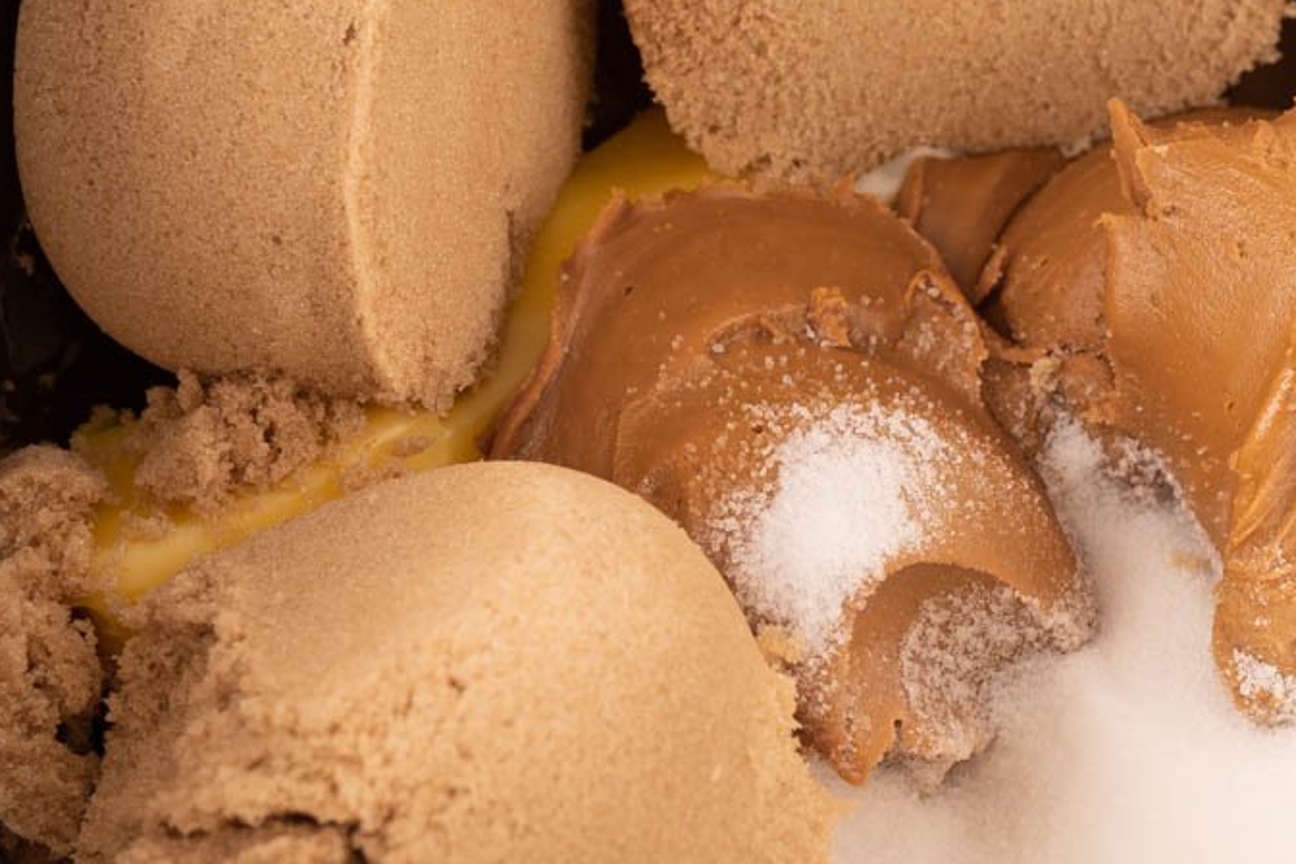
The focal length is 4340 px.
(1) Tell me the distance from the viewpoint to the brown sugar mound at (449, 805).
A: 30 centimetres B: 43 centimetres C: 61 centimetres D: 88 centimetres
Solution: B
